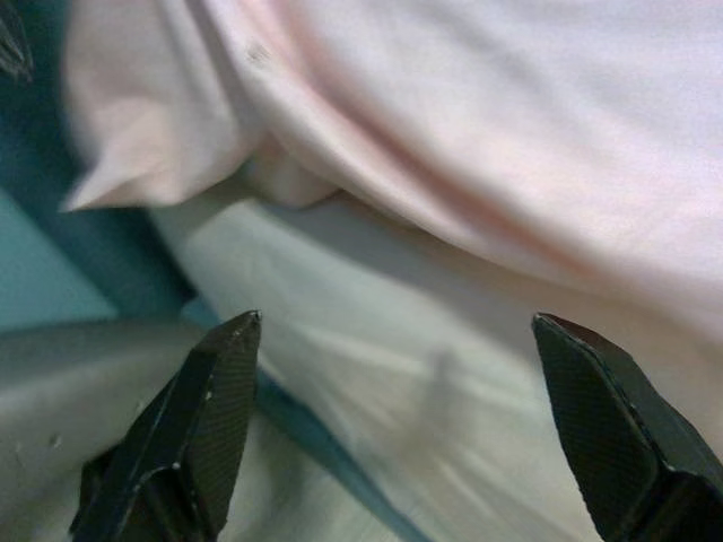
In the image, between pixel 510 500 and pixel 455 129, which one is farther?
pixel 510 500

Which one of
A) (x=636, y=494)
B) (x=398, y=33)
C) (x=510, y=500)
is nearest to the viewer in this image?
(x=636, y=494)

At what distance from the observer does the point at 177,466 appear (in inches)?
2.48

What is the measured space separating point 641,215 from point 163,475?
10.9cm

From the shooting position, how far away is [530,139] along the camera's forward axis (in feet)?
0.379

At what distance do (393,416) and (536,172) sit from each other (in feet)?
0.489

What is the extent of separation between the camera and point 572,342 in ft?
0.300

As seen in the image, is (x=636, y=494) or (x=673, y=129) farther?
(x=673, y=129)

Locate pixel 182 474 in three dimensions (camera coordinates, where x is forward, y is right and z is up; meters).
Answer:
(0.064, -0.028, -0.032)

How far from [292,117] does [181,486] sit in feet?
0.379

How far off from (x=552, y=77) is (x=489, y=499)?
0.180 metres

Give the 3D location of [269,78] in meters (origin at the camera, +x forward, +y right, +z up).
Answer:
(0.145, -0.032, 0.060)

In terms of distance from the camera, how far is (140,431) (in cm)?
6.9

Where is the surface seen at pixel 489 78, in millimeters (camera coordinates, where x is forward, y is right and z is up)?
(121, 34, 50)

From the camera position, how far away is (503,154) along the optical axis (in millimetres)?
117

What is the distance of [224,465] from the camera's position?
80 mm

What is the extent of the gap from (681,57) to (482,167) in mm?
51

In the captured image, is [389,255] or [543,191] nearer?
[543,191]

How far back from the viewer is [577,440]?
0.088m

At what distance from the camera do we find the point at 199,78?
0.169 meters

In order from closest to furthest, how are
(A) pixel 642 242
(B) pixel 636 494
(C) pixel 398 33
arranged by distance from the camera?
(B) pixel 636 494 < (A) pixel 642 242 < (C) pixel 398 33

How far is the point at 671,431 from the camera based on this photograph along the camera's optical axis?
6.8 cm

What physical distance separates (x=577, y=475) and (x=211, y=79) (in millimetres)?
172
